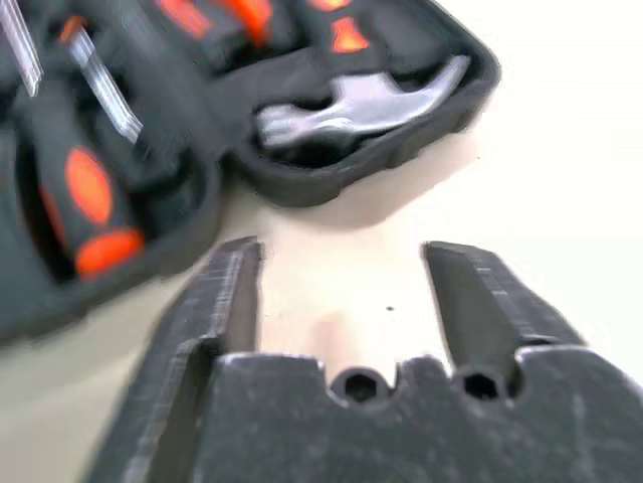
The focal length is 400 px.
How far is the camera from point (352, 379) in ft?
0.200

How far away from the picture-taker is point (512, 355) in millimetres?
61

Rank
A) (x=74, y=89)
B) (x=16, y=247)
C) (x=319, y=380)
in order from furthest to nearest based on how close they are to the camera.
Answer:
(x=74, y=89)
(x=16, y=247)
(x=319, y=380)

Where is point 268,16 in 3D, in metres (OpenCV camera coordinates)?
(-0.024, -0.104, 0.187)

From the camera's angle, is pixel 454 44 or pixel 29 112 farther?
pixel 454 44

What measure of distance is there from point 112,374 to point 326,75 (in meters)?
0.141

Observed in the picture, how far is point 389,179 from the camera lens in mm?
173

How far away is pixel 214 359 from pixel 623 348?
148 millimetres

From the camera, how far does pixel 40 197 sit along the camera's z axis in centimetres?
13.8

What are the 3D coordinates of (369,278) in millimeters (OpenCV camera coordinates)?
(19, 15, 148)

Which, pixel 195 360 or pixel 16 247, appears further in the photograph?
pixel 16 247

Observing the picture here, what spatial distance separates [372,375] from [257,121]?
0.119 m

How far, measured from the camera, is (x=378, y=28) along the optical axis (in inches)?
7.41

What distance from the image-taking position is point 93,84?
16.3 cm

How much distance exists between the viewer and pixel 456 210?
16.6 centimetres

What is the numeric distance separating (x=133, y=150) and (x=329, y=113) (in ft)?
0.253

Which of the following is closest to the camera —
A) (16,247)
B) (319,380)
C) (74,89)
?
(319,380)

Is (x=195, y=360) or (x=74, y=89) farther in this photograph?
(x=74, y=89)

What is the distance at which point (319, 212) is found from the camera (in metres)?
0.161

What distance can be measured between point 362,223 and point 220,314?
0.102 meters

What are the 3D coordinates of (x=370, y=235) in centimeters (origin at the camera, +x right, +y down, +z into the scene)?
(2.0, -0.1, 15.7)

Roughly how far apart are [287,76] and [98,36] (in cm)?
8.8

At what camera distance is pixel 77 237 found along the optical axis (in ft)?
0.416
